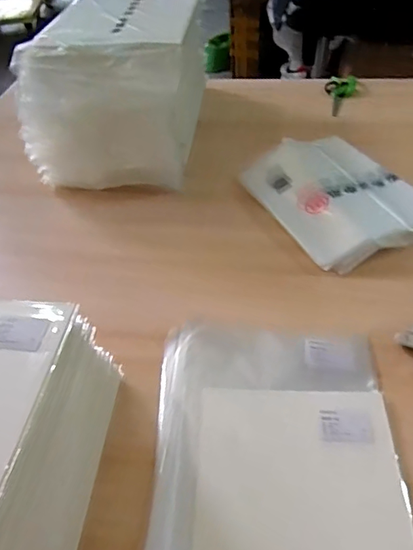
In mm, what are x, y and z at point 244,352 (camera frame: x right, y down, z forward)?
(48, 99, 614)

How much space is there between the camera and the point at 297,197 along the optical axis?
32.47 inches

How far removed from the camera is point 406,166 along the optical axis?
890mm

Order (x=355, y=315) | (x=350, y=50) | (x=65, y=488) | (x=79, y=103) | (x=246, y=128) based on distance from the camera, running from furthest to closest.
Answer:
(x=350, y=50) > (x=246, y=128) > (x=79, y=103) > (x=355, y=315) > (x=65, y=488)

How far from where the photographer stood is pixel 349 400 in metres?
0.560

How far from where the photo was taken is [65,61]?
2.537 feet

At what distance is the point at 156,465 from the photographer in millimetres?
518

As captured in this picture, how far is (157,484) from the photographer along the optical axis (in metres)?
0.502

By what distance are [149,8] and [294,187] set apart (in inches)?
18.49

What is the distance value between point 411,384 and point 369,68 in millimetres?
1986

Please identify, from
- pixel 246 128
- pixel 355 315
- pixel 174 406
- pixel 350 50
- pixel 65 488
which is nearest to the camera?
pixel 65 488

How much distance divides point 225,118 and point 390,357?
66.6 cm

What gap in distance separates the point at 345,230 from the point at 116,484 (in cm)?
49.0

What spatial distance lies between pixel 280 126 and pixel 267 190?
0.264 m

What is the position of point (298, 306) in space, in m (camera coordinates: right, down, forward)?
(0.128, 0.044, 0.669)

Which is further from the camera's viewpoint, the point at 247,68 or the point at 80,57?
the point at 247,68

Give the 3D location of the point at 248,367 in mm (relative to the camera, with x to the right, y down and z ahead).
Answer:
(53, 116, 599)

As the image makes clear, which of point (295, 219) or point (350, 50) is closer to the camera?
point (295, 219)

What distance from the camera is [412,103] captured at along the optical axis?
1076 millimetres

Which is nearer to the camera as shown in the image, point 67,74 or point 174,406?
point 174,406

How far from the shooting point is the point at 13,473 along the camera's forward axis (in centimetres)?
37.9

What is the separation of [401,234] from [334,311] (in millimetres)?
176

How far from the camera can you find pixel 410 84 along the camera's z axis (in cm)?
115.8
